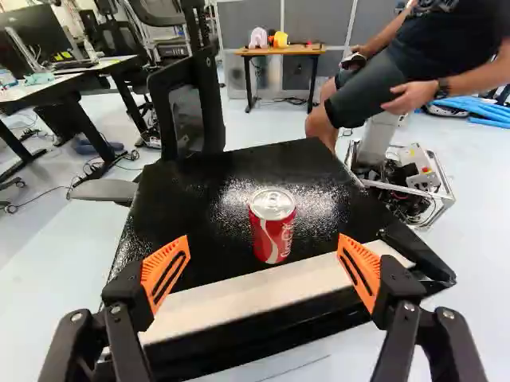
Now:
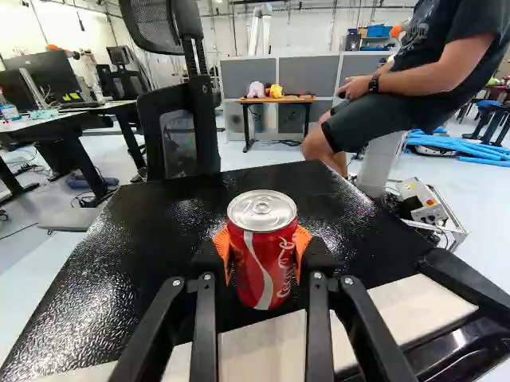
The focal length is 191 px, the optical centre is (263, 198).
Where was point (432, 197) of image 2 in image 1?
[428, 165]
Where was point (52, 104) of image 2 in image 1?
[44, 64]
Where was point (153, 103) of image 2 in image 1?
[161, 81]
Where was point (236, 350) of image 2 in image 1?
[254, 283]
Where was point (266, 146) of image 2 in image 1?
[269, 105]
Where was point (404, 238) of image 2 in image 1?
[374, 214]
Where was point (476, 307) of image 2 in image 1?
[414, 264]
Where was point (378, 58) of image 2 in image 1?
[398, 0]
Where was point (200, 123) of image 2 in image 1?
[206, 98]
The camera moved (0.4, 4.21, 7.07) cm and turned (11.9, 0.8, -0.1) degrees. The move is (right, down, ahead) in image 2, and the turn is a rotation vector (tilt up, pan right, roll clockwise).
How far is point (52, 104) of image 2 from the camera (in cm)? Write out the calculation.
Same point in image 1: (44, 64)
Lens distortion: too large to triangulate
Estimated depth ~ 159.5 cm
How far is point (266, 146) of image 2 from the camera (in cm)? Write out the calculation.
Same point in image 1: (269, 105)
Lens distortion: small
Corrected for the turn = (269, 105) rotated by (-11.9, -0.8, 0.1) degrees = (266, 150)
Disparity in y = 150 - 146 = 4 px, too small to triangulate
Estimated depth ~ 313.4 cm
